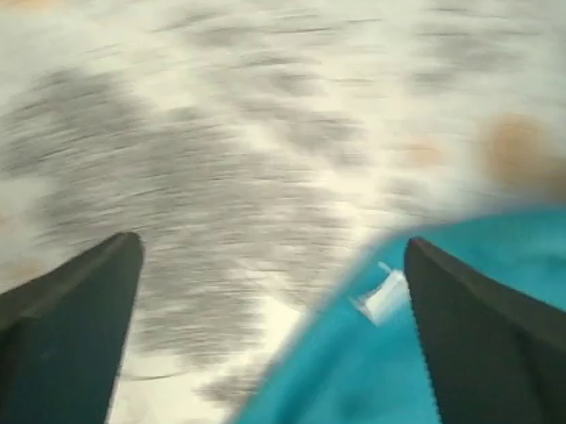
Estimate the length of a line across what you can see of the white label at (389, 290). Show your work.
Actual span ≈ 2.7 cm
Endpoints: (370, 320), (401, 272)
Span in the image = √((401 - 370)² + (320 - 272)²) = 57 px
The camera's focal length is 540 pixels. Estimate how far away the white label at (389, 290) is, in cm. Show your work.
Distance from the camera = focal length · actual span / span in the image = 540 · 2.7 / 57 = 25.6 cm
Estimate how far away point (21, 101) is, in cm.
20.1
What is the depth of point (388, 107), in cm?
24.1
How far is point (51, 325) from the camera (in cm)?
9.4
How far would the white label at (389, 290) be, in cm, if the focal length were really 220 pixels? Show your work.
Distance from the camera = focal length · actual span / span in the image = 220 · 2.7 / 57 = 10.4 cm
